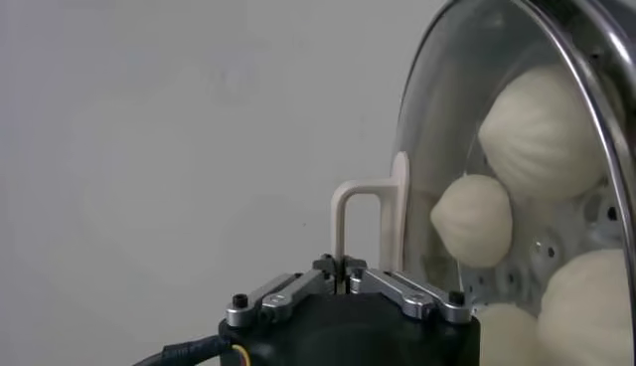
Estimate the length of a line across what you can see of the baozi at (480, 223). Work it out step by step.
Real span ≈ 6.8 cm
Endpoints: (446, 189), (507, 250)
Span in pixels = √((507 - 446)² + (250 - 189)²) = 86 px
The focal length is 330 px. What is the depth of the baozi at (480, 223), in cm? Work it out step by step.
Distance = focal length · real span / span in pixels = 330 · 6.8 / 86 = 26.1 cm
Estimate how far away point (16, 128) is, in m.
0.492
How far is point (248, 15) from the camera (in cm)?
47.4
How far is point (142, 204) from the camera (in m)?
0.520
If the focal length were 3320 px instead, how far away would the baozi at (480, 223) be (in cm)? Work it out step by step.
Distance = focal length · real span / span in pixels = 3320 · 6.8 / 86 = 262.5 cm
